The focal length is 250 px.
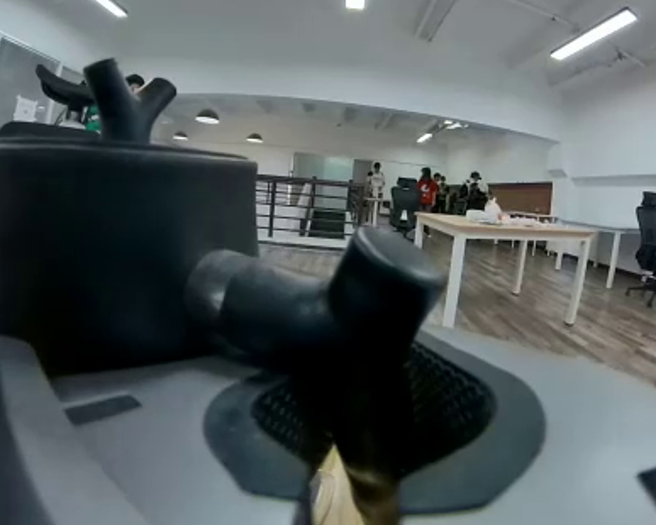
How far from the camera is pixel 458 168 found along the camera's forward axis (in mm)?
4554

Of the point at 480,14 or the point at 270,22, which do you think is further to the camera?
the point at 270,22

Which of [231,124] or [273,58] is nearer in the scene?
[273,58]

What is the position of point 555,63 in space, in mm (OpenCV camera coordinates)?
(3664, -3078, 2326)

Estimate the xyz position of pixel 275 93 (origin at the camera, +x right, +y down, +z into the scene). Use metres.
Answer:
(-0.862, -2.409, 3.259)

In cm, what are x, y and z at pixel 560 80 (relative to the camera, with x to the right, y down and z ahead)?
(391.1, -291.0, 251.7)

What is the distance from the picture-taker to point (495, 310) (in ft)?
6.46

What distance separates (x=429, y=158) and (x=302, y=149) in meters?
2.57

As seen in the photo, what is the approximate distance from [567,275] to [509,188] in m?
2.91

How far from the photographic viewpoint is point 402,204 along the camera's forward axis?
3820 mm

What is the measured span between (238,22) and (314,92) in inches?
71.84

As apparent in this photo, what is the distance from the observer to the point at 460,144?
4.36 m

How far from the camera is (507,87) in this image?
9.610 ft

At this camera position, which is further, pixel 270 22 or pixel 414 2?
pixel 270 22

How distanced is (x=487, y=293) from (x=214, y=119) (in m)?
5.64

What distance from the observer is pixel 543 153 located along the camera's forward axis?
3762mm

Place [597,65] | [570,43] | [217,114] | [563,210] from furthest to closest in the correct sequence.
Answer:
1. [217,114]
2. [563,210]
3. [597,65]
4. [570,43]

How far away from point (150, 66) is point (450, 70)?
16.727 feet

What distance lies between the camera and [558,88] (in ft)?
9.14

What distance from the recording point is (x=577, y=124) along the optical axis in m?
2.70

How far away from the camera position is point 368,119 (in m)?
4.34

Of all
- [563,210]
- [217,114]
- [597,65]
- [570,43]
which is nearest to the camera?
[570,43]

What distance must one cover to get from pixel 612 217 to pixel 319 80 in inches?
198.89
